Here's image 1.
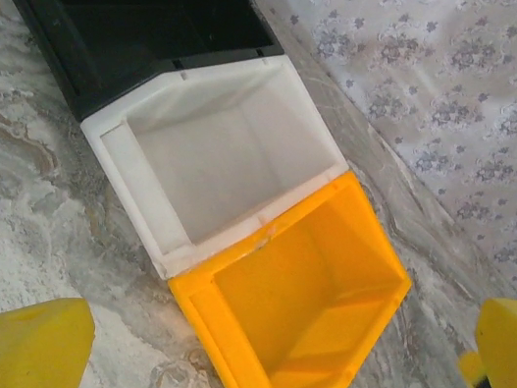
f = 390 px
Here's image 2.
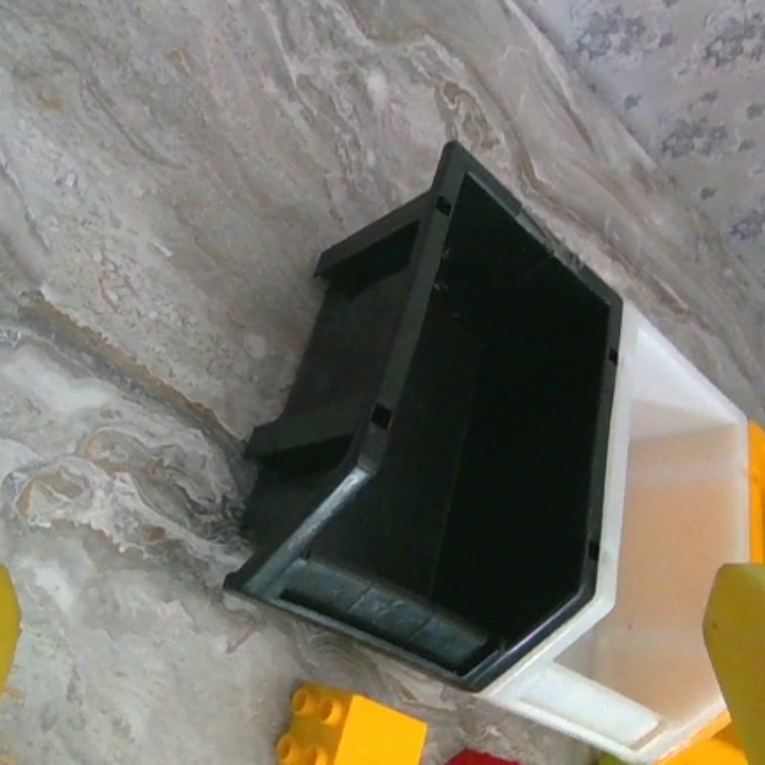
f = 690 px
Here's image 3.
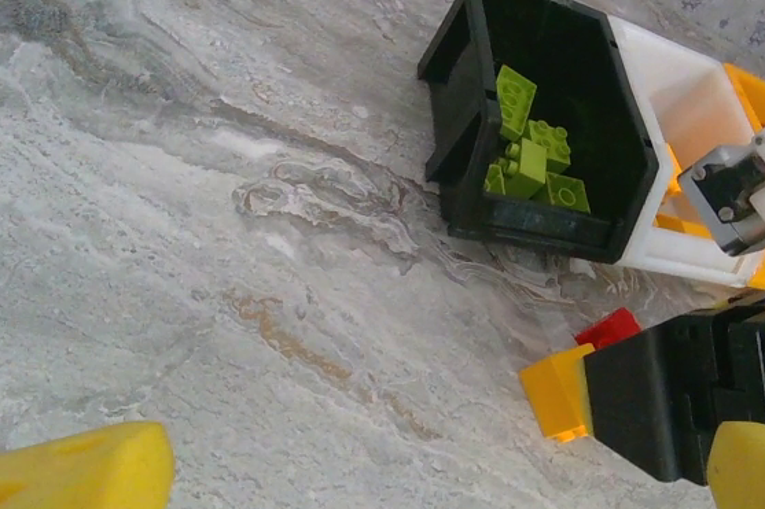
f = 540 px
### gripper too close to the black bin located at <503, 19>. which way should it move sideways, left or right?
Left

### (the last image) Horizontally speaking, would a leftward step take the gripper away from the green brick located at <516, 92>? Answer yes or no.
Yes

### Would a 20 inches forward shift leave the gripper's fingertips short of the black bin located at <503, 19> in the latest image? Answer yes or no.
No

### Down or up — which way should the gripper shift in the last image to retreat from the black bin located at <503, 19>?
Down

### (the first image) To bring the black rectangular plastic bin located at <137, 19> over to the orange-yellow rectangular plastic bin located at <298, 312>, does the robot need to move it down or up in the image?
Down

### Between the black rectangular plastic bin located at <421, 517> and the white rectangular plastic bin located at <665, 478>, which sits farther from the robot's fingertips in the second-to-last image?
The white rectangular plastic bin

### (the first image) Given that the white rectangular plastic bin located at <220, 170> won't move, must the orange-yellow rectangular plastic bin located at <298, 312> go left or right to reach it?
Left

